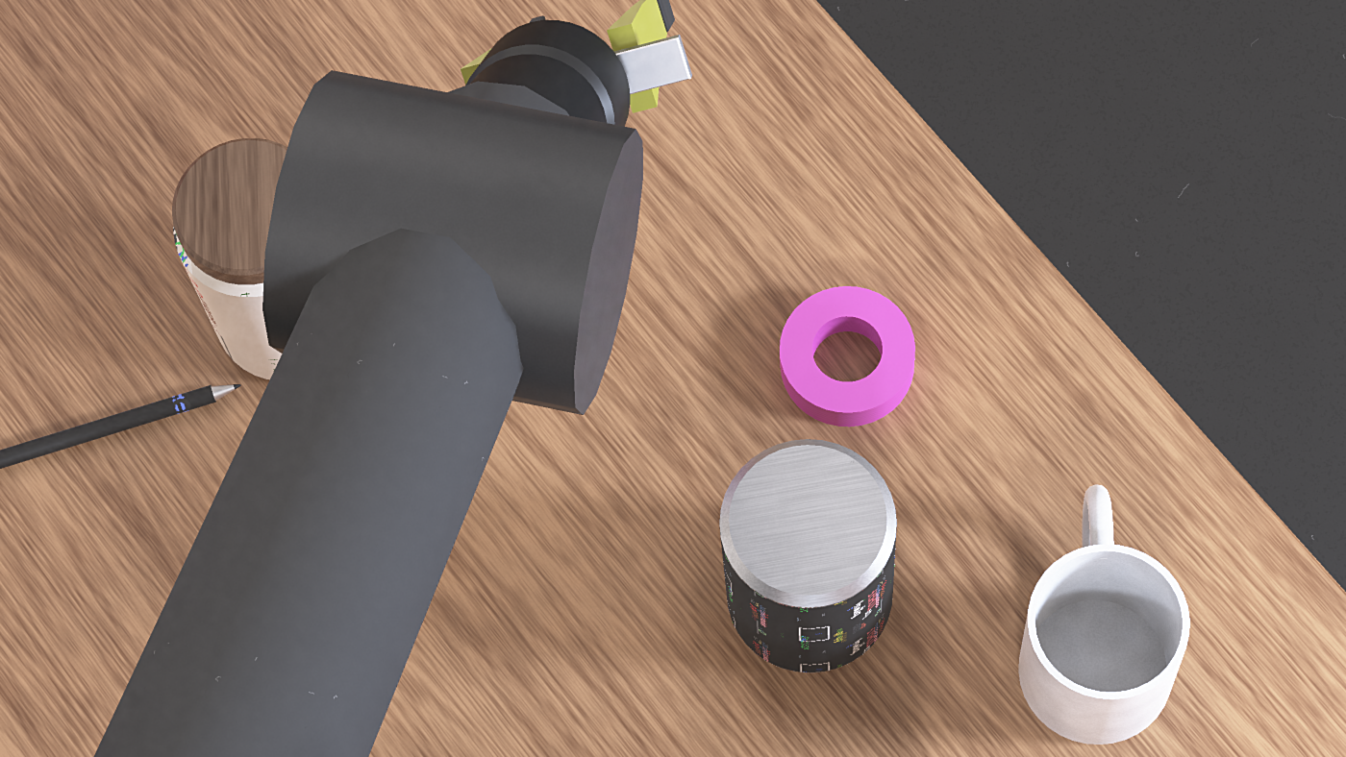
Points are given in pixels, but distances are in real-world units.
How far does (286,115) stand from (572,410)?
1.605 feet

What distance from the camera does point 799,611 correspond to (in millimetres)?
1402

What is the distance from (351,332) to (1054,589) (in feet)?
1.534

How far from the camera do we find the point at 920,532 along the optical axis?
1.515 meters

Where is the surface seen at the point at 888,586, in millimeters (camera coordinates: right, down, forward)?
(93, 89, 1445)

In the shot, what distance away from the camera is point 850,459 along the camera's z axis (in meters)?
1.413

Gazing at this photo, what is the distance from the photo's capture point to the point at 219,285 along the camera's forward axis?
1.451 m

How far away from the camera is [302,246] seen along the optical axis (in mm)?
1123

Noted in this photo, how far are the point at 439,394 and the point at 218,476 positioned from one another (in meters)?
0.479

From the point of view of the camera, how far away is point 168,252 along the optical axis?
5.184ft

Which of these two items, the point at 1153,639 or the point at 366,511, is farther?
the point at 1153,639

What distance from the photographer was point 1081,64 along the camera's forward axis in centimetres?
237.8

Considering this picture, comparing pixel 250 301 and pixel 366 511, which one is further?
pixel 250 301

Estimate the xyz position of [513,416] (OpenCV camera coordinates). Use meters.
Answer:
(-0.073, 0.017, 1.544)

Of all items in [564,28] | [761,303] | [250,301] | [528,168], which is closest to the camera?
[528,168]

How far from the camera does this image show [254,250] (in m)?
1.436

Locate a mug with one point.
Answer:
(1102, 636)

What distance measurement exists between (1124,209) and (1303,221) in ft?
0.404

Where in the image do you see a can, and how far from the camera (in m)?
[809, 554], 1.399 m
